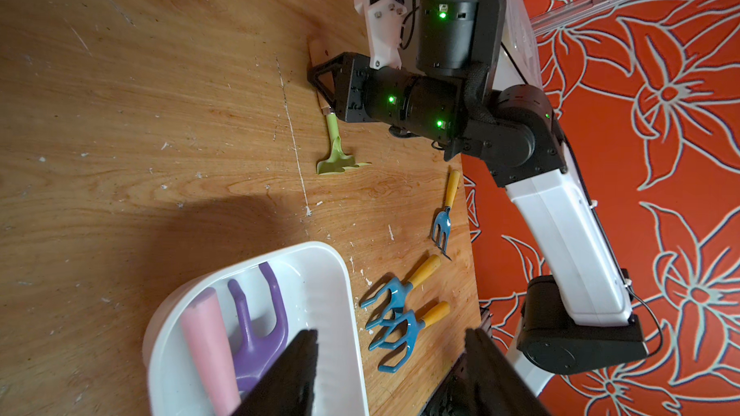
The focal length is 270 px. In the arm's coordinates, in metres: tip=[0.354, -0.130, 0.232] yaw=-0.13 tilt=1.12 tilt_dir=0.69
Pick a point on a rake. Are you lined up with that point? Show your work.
Rake: pixel (337, 157)
Where the gripper would land if lowered straight down: (190, 302)
Offset right in the picture: about 0.165 m
Offset up in the picture: about 0.157 m
Picture right, in the arm's axes = (cos(yaw), sin(yaw)) = (cos(-0.13), sin(-0.13)) = (0.992, -0.130)
Picture up, in the arm's axes = (-sin(yaw), cos(yaw)) = (0.130, 0.992)
Move = offset right * picture right + offset up * picture up = 0.165 * (0.992, -0.130) + 0.157 * (0.130, 0.992) = (0.184, 0.134) m
Target = tip + move = (0.354, -0.130) + (0.184, 0.134) = (0.538, 0.004) m
Distance to move = sqrt(0.184^2 + 0.134^2) = 0.228 m
Lined up (within 0.02 m)? 0.228 >= 0.02, so no
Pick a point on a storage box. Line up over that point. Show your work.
Storage box: pixel (332, 310)
Where the gripper would land if lowered straight down: (190, 302)
Offset right in the picture: about 0.136 m
Offset up in the picture: about -0.023 m
Picture right, in the arm's axes = (cos(yaw), sin(yaw)) = (cos(-0.13), sin(-0.13)) = (0.992, -0.130)
Picture up, in the arm's axes = (-sin(yaw), cos(yaw)) = (0.130, 0.992)
Move = offset right * picture right + offset up * picture up = 0.136 * (0.992, -0.130) + (-0.023) * (0.130, 0.992) = (0.132, -0.040) m
Target = tip + move = (0.354, -0.130) + (0.132, -0.040) = (0.486, -0.170) m
Distance to move = sqrt(0.132^2 + (-0.040)^2) = 0.138 m
Already lined up (within 0.02 m)? 0.138 >= 0.02, so no
